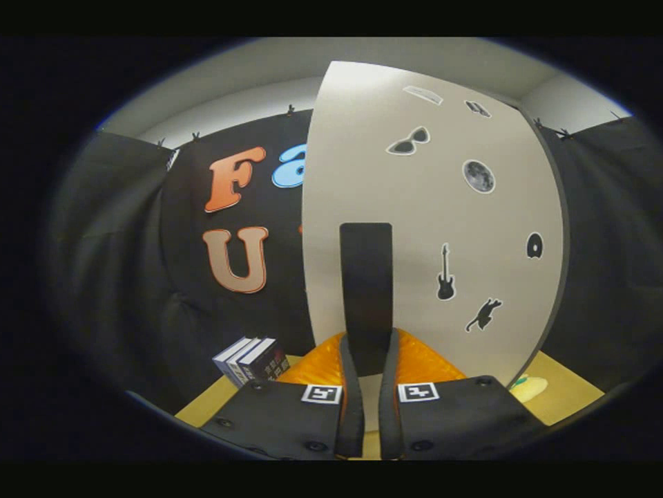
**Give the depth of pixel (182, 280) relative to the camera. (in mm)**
Roughly 928 mm.

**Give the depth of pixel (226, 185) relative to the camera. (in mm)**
Roughly 873 mm.

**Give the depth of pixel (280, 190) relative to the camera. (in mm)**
Roughly 825 mm.

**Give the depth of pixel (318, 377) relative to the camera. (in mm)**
Roughly 91 mm.

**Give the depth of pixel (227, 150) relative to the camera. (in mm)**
Roughly 886 mm.

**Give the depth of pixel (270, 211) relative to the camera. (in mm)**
Roughly 830 mm.

